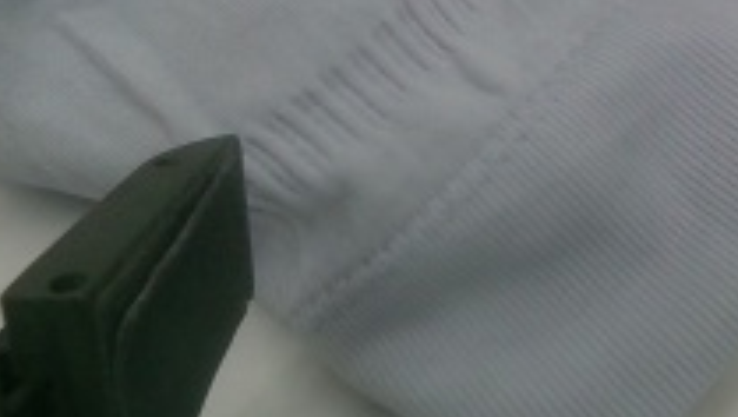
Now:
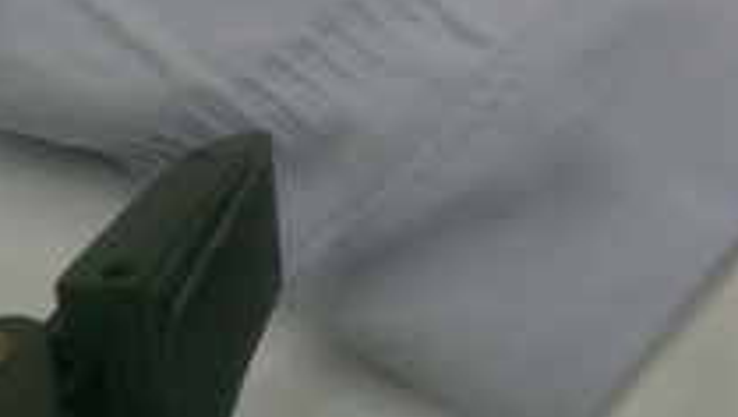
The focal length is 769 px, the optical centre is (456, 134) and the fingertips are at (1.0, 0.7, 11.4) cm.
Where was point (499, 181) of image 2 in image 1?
[517, 238]
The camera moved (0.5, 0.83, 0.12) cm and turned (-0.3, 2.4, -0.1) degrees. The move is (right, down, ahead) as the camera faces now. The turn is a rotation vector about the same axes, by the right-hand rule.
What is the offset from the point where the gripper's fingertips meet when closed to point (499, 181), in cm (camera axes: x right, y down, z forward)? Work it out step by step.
In image 1: (517, 238)
Lens distortion: small
Without the rotation = (517, 238) rotated by (0.3, -2.4, 0.1) degrees = (484, 234)
Disparity in y = 234 - 181 = 53 px
Pixels from centre = 234 - 134 = 100 px
Depth = (focal length * move down - pixels from centre * move ahead) / disparity = (769 * 0.83 - 100 * 0.12) / 53 = (638.27 - 12) / 53 = 626.27 / 53 = 11.8 cm
Right of the camera = (x - centre x) * depth / focal length = (499 - 456) * 11.8 / 769 = 0.7 cm
Down from the camera = (y - centre y) * depth / focal length = (181 - 134) * 11.8 / 769 = 0.7 cm
From the fingertips = (right, down, depth) - fingertips = (0.7, 0.7, 11.8) - (1.0, 0.7, 11.4) = (-0.3, 0.0, 0.4) cm
Between the fingers? yes
